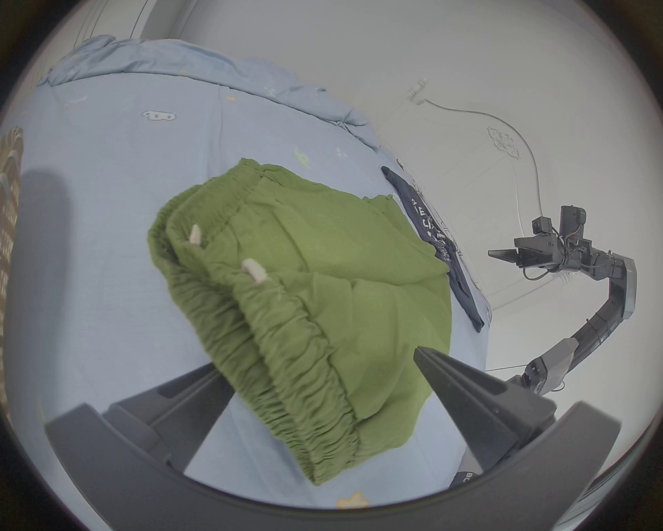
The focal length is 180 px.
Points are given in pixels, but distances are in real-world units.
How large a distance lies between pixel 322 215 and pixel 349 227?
0.103 feet

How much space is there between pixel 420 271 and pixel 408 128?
3.861ft

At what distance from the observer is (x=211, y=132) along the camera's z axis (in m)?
0.181

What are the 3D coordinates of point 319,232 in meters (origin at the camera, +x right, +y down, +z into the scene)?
(-0.010, -0.028, 0.152)

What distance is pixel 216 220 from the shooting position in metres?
0.104

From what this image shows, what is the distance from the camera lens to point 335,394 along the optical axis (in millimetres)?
76

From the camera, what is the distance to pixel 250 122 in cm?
25.2

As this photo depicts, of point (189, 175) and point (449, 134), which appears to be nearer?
point (189, 175)

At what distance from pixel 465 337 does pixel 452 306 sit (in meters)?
0.090

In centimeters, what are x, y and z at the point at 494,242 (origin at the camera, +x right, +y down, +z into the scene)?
(77.8, -11.0, 66.5)

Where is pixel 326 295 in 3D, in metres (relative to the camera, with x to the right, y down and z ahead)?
(-0.003, 0.016, 0.096)

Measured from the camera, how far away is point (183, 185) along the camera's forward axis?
128 mm

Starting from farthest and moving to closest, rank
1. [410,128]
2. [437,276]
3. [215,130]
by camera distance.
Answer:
1. [410,128]
2. [437,276]
3. [215,130]

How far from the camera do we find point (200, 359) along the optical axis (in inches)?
3.40

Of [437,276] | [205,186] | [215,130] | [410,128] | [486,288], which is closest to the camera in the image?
[205,186]

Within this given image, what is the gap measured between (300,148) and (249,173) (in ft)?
0.673

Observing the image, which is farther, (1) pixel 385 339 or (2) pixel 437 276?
(2) pixel 437 276

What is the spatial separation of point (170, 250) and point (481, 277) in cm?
104.6

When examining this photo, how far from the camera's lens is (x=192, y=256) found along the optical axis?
0.259 ft

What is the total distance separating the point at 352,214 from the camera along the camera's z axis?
0.205 m

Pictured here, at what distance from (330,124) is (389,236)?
60.7 centimetres

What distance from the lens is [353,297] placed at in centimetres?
10.4

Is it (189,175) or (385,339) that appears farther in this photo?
(189,175)
